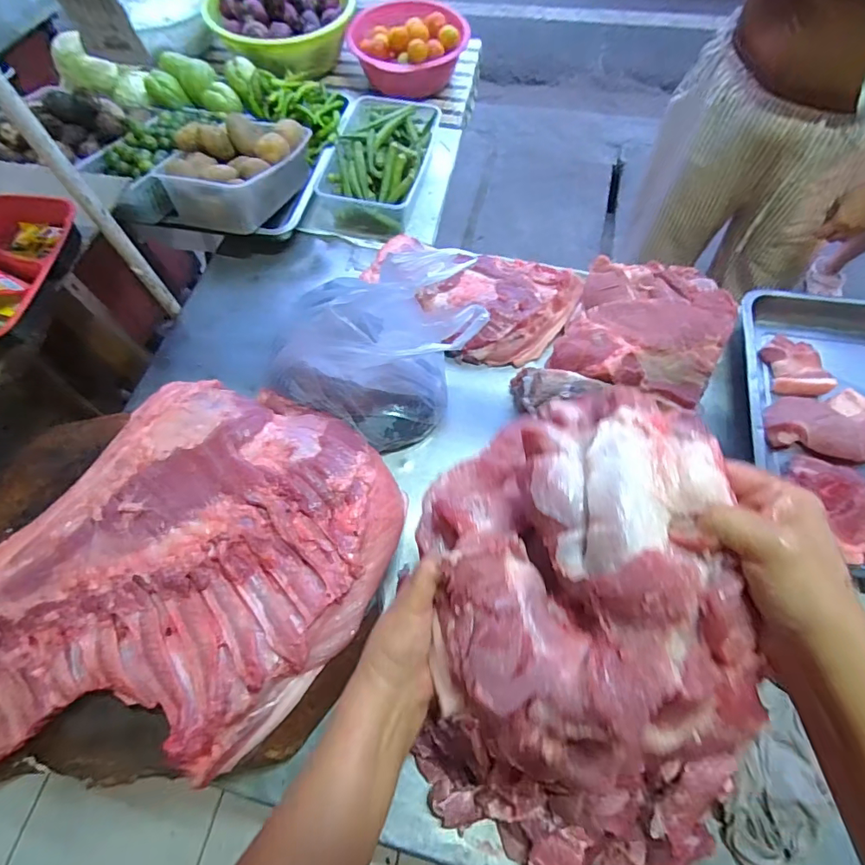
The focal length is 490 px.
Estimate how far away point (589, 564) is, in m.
0.28
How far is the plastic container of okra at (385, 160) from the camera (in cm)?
85.7
